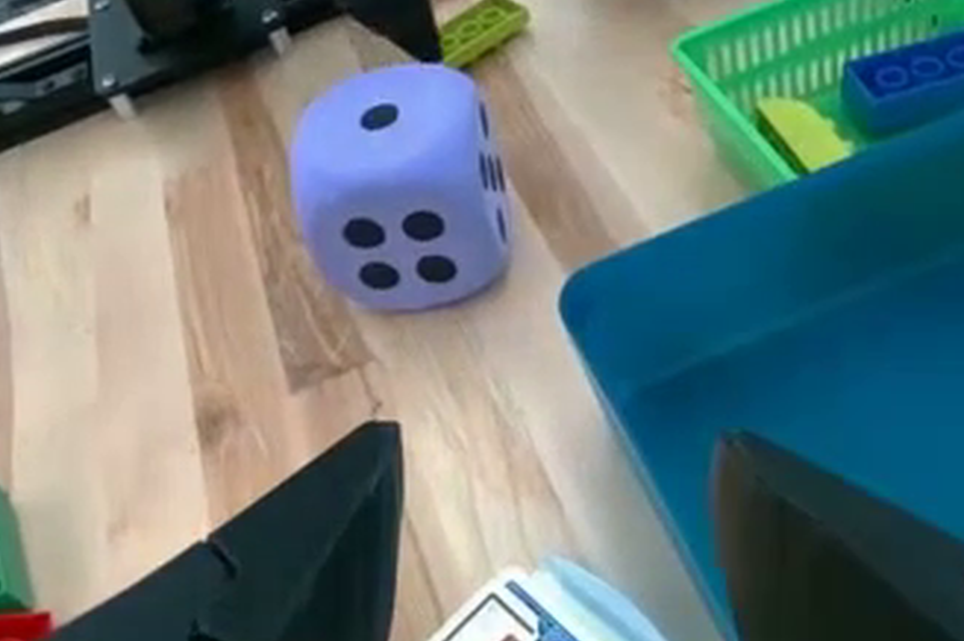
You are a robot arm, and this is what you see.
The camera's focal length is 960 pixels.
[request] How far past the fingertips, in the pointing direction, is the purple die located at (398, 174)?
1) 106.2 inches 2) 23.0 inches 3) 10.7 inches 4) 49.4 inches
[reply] 3)
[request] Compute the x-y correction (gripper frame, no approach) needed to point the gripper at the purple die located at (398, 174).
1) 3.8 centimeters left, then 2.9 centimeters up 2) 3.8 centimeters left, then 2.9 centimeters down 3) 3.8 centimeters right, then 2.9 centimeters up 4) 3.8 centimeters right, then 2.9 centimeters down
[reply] 2)
